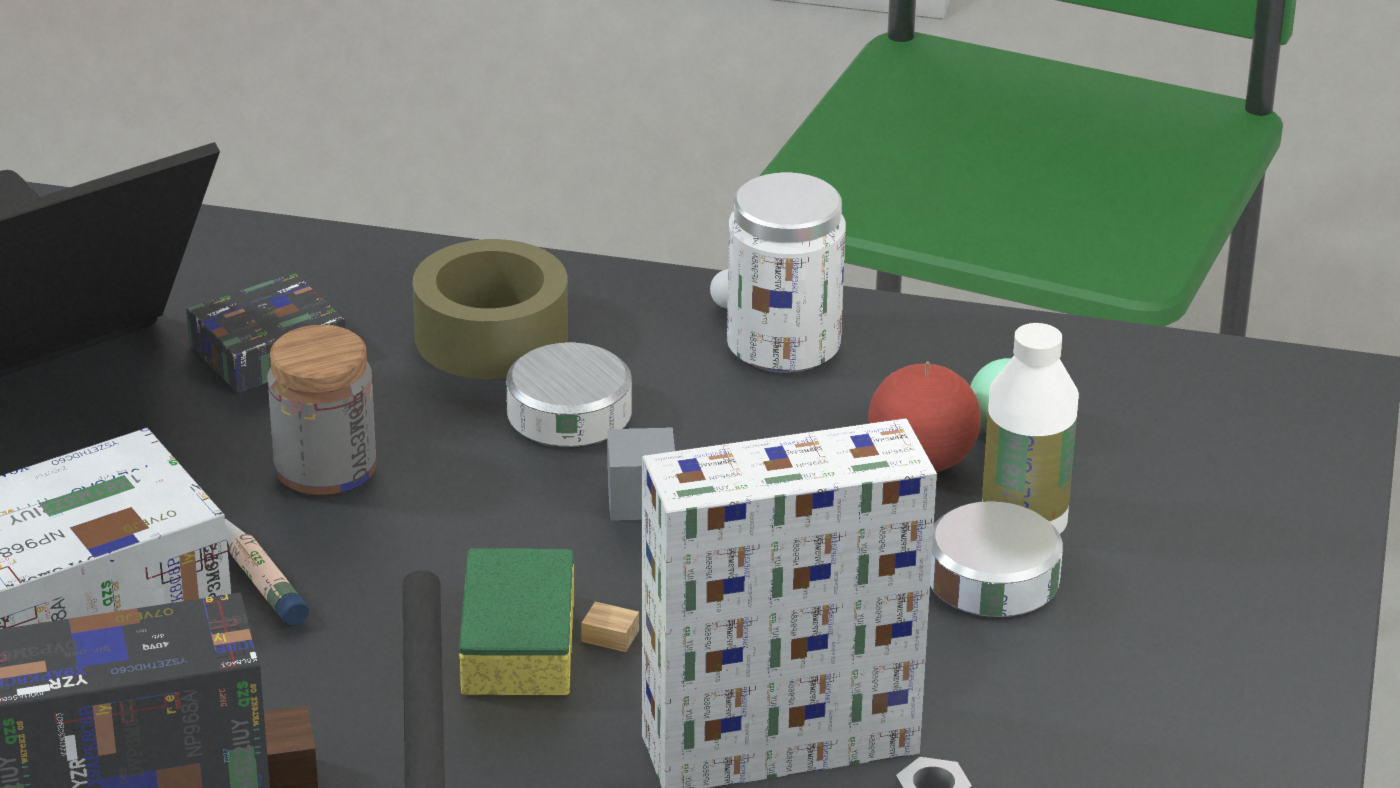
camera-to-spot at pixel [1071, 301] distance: 3.1 m
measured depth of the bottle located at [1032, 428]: 2.1 m
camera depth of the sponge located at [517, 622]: 2.1 m
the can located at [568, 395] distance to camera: 2.3 m
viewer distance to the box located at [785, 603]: 1.9 m
